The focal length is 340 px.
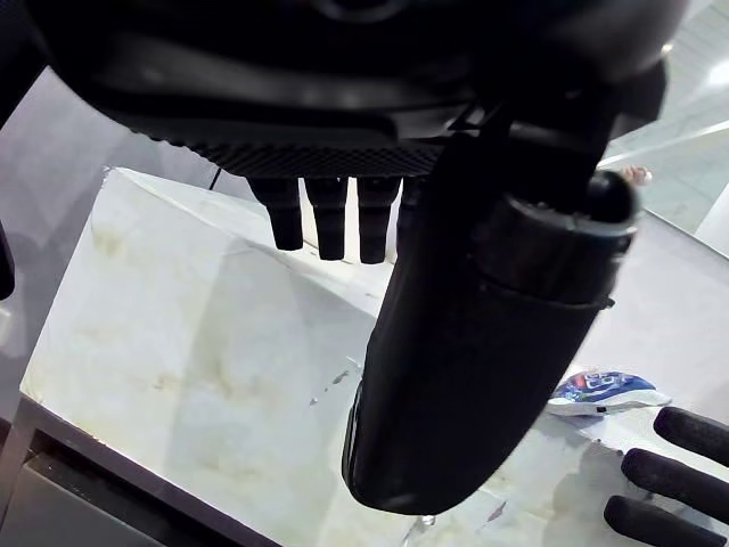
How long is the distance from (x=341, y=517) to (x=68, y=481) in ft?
0.556

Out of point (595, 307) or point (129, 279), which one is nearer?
point (595, 307)

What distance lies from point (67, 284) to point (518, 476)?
27.1 centimetres

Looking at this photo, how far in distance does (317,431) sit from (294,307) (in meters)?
0.071

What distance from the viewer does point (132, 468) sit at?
0.678 ft

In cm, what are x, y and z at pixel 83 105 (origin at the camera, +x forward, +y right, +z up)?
(63.4, -54.9, 34.2)

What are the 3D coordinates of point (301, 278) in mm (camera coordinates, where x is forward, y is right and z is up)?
(185, -43, 6)

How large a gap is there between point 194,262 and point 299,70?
171 millimetres

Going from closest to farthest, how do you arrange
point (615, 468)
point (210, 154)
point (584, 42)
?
point (584, 42), point (210, 154), point (615, 468)

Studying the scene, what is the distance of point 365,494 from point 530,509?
16.8 centimetres

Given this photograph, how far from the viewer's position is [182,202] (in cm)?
18.9

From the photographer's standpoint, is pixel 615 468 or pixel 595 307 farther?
pixel 615 468

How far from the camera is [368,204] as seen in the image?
0.123 meters

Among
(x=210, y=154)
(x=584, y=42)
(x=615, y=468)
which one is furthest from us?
(x=615, y=468)

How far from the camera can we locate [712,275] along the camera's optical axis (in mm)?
626

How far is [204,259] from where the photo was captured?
18.7 centimetres

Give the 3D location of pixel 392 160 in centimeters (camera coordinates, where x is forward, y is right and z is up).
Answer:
(7.2, 0.2, 2.7)

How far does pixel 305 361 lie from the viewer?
19.0 centimetres

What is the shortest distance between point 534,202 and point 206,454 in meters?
0.225

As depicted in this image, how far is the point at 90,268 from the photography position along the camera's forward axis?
0.628 ft

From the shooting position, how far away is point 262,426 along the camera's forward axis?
0.197m

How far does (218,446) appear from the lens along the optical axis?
20.0 cm

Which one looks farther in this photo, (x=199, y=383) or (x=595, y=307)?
(x=199, y=383)
